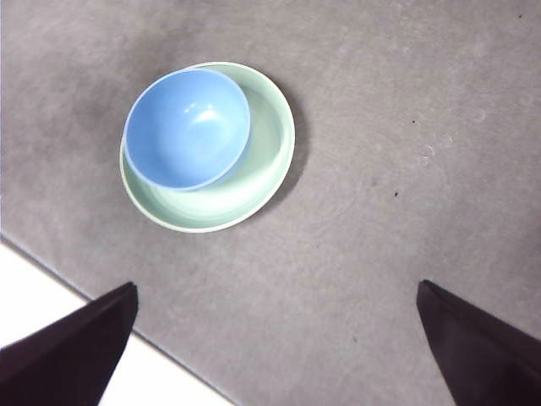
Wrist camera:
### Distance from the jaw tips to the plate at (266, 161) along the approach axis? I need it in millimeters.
301mm from the fingertips.

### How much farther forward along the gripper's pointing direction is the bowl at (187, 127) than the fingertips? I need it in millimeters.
Around 341mm to go.

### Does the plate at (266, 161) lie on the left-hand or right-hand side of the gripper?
Left for the plate at (266, 161).

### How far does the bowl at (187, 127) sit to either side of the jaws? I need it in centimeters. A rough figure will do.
10cm to the left, roughly.

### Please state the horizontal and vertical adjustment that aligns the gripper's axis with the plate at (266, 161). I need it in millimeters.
It's 12mm to the left and 38mm down in the gripper's frame.

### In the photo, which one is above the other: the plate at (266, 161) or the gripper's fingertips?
In the photo, the plate at (266, 161) is above the gripper's fingertips.

